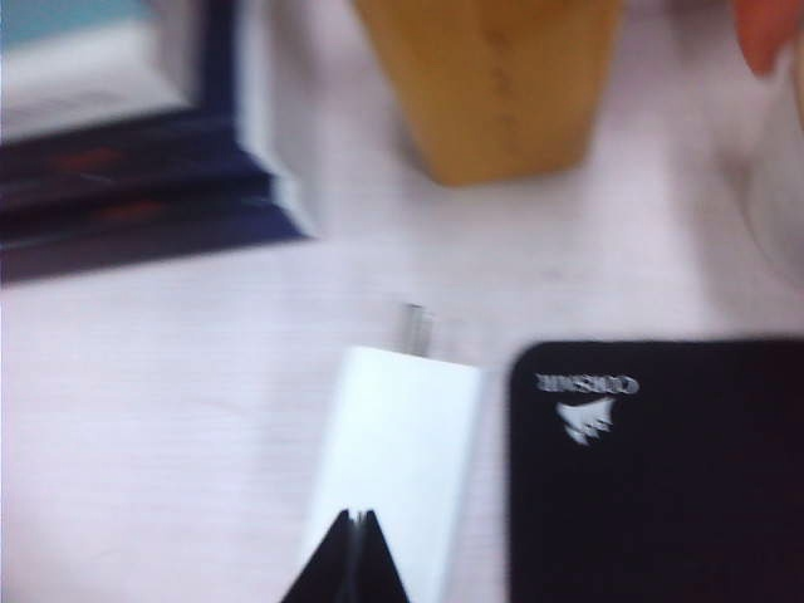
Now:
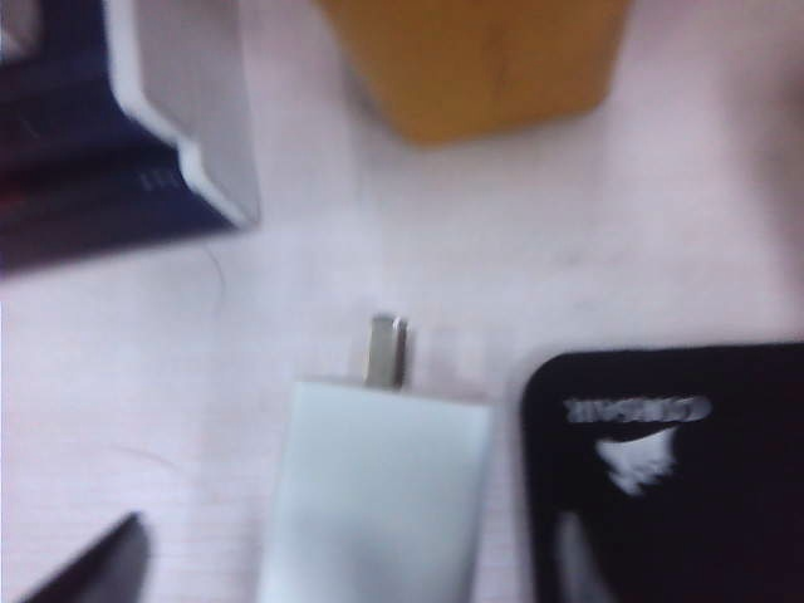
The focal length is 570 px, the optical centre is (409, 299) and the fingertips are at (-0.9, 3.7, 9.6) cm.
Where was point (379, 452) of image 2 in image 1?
[405, 394]
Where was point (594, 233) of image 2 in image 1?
[569, 257]
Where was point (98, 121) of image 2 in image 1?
[228, 157]
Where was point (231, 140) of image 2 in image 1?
[312, 174]
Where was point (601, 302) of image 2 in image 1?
[569, 306]
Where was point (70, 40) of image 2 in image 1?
[220, 100]
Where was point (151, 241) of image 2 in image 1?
[243, 245]
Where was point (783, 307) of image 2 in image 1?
[701, 316]
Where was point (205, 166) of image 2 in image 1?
[300, 195]
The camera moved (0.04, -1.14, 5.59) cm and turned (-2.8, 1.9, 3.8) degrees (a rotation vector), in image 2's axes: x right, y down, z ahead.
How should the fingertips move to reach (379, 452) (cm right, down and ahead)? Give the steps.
Match in image 1: (405, 394)
Lens distortion: small
Corrected for the turn = (405, 394) rotated by (2.8, -1.9, -3.8) degrees = (392, 366)
Parallax in y = 366 - 452 = -86 px
Pixels from centre = 366 - 299 = 67 px
Depth = (focal length · move down - pixels from centre · move ahead) / parallax = (570 · (-1.14) - 67 · 5.59) / (-86) = (-649.8 - 374.53) / (-86) = -1024.33 / (-86) = 11.9 cm
Right of the camera = (x - centre x) · depth / focal length = (379 - 409) · 11.9 / 570 = -0.6 cm
Down from the camera = (y - centre y) · depth / focal length = (452 - 299) · 11.9 / 570 = 3.2 cm
From the fingertips = (right, down, depth) - fingertips = (-0.6, 3.2, 11.9) - (-0.9, 3.7, 9.6) = (0.3, -0.5, 2.3) cm
If I closed now, would that point be between the fingertips? no
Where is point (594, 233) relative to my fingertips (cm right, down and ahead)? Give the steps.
Match in image 1: (569, 257)
Lens distortion: small
Corrected for the turn = (569, 257) rotated by (2.8, -1.9, -3.8) degrees = (546, 219)
Parallax in x = 546 - 594 = -48 px
Pixels from centre = 546 - 409 = 137 px
Depth = (focal length · move right - pixels from centre · move ahead) / parallax = (570 · 0.04 - 137 · 5.59) / (-48) = (22.8 - 765.83) / (-48) = -743.03 / (-48) = 15.5 cm
Right of the camera = (x - centre x) · depth / focal length = (594 - 409) · 15.5 / 570 = 5.0 cm
Down from the camera = (y - centre y) · depth / focal length = (233 - 299) · 15.5 / 570 = -1.8 cm
From the fingertips = (right, down, depth) - fingertips = (5.0, -1.8, 15.5) - (-0.9, 3.7, 9.6) = (5.9, -5.5, 5.9) cm
If I closed now, would that point be between the fingertips? no
